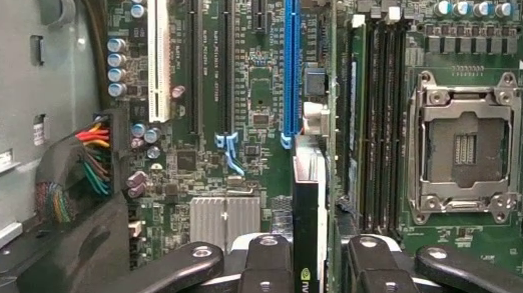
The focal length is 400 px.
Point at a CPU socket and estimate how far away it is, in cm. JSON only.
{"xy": [464, 133], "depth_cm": 25.8}
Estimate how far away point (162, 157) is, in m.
0.25
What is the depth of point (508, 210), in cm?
26.3
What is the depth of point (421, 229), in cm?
26.4
